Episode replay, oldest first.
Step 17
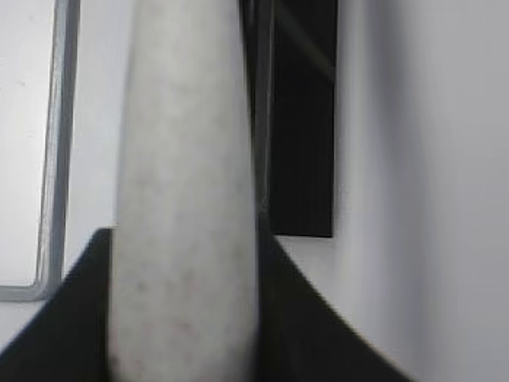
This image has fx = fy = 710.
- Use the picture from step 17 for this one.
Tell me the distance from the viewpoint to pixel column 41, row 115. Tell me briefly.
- 352 millimetres or so.
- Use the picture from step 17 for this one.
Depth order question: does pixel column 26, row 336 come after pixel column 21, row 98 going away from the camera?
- no
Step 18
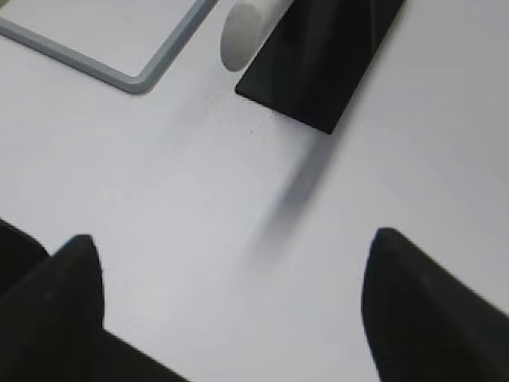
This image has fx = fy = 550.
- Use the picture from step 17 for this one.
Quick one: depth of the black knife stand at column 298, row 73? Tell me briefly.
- The camera is 324 millimetres from the black knife stand at column 298, row 73.
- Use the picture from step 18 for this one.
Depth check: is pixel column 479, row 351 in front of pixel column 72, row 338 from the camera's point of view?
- yes
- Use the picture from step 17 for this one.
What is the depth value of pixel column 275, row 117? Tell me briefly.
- I'd say 348 millimetres.
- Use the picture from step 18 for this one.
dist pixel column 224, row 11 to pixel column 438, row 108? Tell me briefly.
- Looks like 180 millimetres.
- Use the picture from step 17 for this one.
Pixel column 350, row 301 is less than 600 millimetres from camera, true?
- yes
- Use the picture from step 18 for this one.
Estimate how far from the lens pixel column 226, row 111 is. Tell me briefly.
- Around 390 millimetres.
